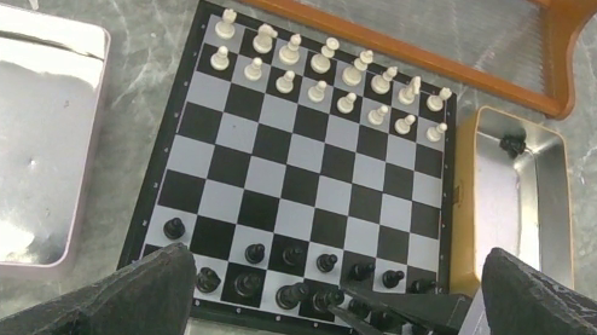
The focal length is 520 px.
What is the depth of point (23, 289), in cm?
36.4
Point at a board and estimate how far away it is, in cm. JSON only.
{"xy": [274, 171], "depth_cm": 45.4}
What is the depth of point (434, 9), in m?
0.629
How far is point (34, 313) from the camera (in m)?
0.093
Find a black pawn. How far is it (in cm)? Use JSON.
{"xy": [175, 227], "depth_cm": 39.6}
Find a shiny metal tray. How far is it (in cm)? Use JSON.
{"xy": [514, 217], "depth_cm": 56.6}
